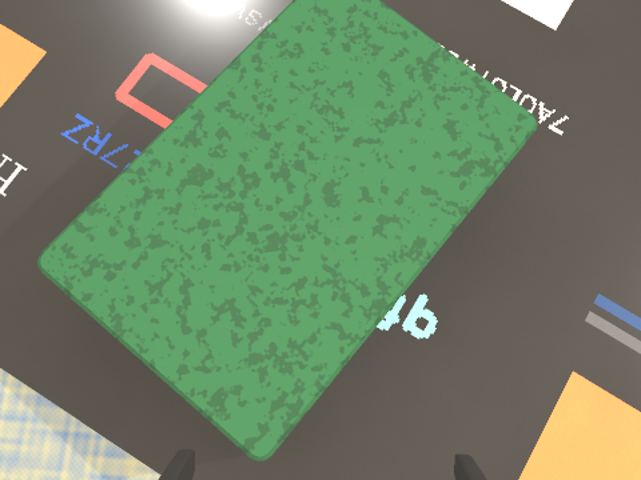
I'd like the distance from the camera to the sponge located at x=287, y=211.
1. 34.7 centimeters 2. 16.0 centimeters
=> 2
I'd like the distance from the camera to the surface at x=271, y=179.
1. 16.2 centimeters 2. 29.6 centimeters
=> 1
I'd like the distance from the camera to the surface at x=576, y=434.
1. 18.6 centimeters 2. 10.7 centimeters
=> 1
